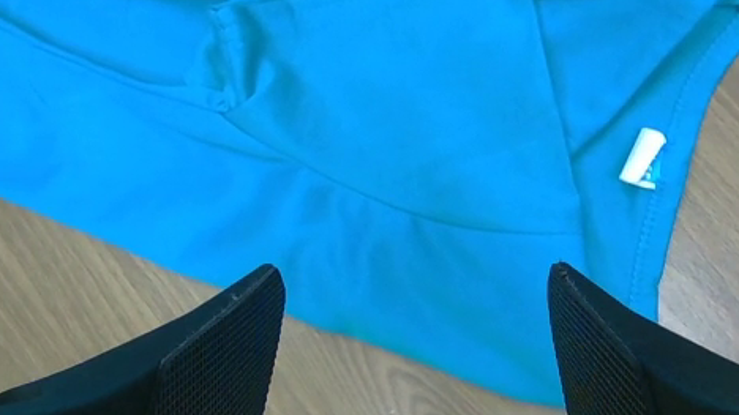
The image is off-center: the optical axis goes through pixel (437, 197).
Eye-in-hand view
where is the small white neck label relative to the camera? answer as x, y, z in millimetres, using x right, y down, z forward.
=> (88, -11, 267)
